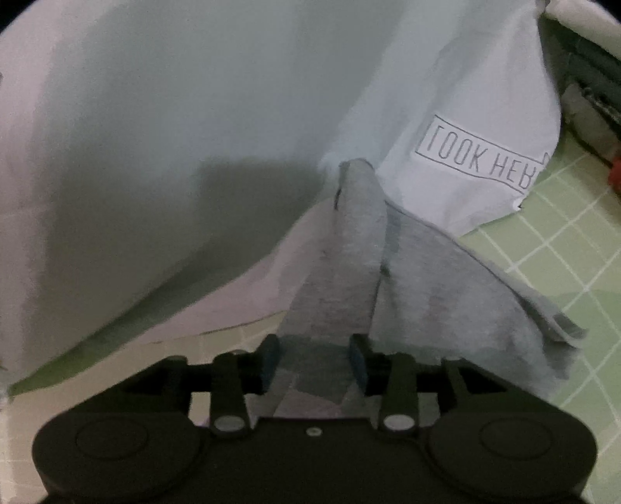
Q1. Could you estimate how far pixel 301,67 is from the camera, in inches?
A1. approx. 5.1 in

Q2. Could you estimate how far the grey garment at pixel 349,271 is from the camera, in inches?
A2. approx. 6.0 in

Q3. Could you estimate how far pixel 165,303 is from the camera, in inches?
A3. approx. 8.2 in

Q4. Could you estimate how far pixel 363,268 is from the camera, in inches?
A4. approx. 6.0 in

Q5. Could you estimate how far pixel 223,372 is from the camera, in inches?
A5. approx. 3.1 in

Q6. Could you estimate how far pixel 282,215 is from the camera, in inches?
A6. approx. 7.7 in

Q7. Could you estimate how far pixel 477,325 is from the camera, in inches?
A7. approx. 5.3 in

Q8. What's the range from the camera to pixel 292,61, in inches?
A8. approx. 4.9 in

